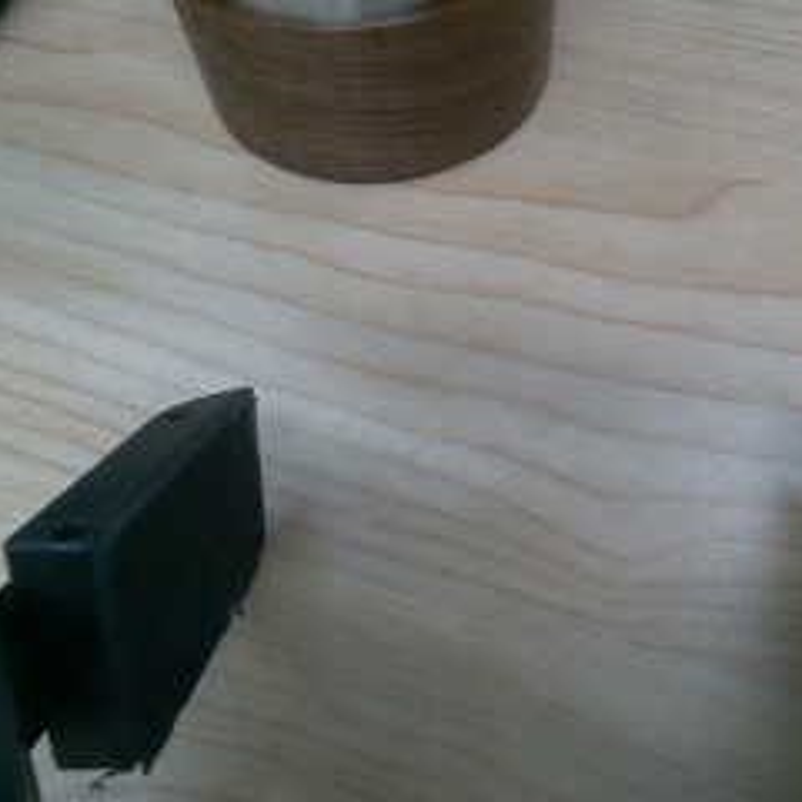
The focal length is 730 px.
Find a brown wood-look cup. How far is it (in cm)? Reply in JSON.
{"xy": [375, 98], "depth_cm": 11.6}
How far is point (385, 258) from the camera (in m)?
0.12
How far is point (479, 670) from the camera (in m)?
0.09
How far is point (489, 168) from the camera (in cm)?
13.5
